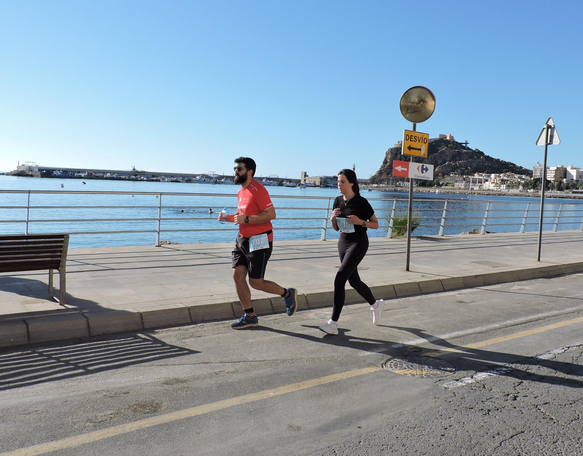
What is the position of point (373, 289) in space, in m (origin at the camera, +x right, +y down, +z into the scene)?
(1.24, 0.93, 7.75)

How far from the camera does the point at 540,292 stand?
8.54 meters

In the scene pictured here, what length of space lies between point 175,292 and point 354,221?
2664mm

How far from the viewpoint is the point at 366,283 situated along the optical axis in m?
7.99

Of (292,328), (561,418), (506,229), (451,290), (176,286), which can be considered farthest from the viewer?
(506,229)

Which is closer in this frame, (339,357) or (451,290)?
(339,357)

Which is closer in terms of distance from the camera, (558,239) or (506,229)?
(558,239)

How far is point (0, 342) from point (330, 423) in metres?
3.32

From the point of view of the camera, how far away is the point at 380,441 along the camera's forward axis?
10.3 ft

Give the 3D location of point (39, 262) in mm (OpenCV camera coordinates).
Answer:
(-2798, 382, 5684)

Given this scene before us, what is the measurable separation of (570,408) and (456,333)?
6.80ft

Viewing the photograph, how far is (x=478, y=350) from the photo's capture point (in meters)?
5.14

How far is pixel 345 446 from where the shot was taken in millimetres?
3072

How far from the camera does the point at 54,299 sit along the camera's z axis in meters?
6.09

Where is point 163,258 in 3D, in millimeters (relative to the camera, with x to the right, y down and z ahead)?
(-2436, 570, 9711)

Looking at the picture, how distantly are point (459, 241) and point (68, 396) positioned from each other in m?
13.5

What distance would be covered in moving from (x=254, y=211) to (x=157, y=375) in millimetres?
2025

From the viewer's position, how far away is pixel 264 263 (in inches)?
221

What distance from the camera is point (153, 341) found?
518 cm

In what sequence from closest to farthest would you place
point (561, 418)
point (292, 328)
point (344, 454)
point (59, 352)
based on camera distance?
point (344, 454), point (561, 418), point (59, 352), point (292, 328)

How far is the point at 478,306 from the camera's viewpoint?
7305 mm

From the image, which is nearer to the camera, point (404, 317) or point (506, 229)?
point (404, 317)

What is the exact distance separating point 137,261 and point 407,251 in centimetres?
483
